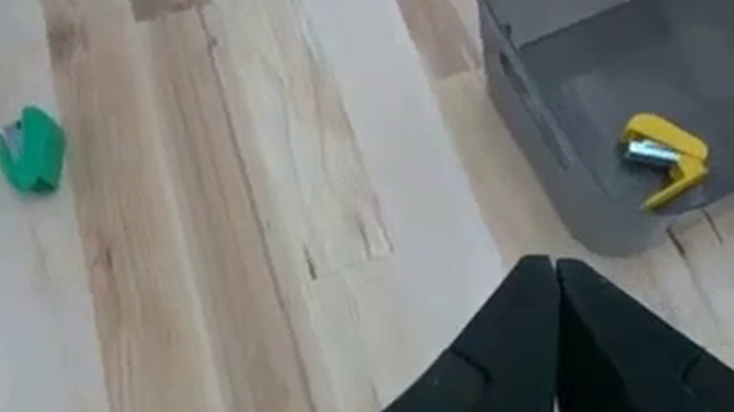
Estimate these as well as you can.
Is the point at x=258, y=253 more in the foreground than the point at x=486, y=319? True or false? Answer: False.
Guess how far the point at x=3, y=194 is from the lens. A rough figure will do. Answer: Approx. 15in.
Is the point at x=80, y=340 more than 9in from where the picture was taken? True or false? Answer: True.
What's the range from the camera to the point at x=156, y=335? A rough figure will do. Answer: Approx. 13in.
